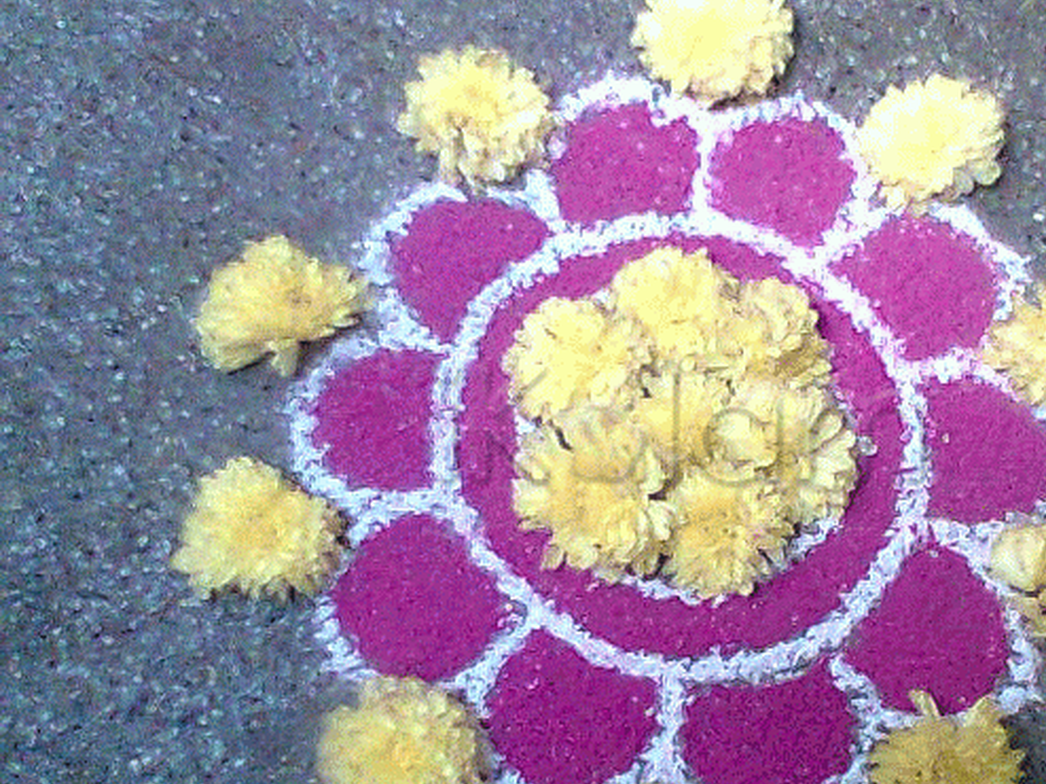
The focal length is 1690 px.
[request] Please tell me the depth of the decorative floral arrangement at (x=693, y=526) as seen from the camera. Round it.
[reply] approximately 58 centimeters
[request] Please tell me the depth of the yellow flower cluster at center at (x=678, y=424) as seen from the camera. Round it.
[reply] approximately 57 centimeters
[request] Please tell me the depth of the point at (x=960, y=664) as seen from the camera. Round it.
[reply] approximately 60 centimeters
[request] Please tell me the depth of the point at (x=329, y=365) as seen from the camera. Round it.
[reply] approximately 62 centimeters
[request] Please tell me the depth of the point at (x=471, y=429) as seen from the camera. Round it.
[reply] approximately 61 centimeters
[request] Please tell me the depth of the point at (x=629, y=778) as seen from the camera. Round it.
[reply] approximately 59 centimeters
